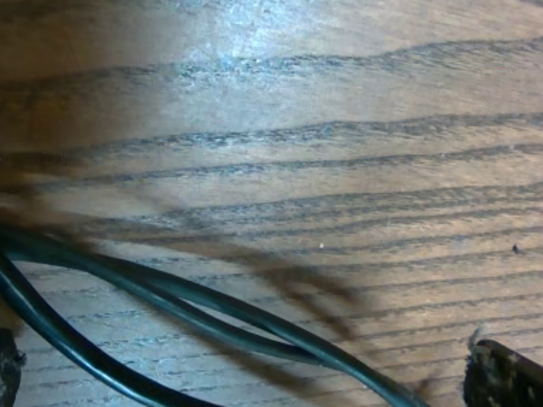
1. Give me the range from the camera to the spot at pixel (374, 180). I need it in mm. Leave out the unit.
116
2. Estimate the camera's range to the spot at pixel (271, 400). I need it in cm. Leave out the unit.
12.9
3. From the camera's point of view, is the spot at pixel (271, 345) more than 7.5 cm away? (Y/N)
Y
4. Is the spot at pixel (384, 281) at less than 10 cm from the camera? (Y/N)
N
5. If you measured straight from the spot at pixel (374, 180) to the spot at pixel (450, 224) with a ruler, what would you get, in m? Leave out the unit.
0.028
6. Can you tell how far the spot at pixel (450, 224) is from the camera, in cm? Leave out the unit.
12.8
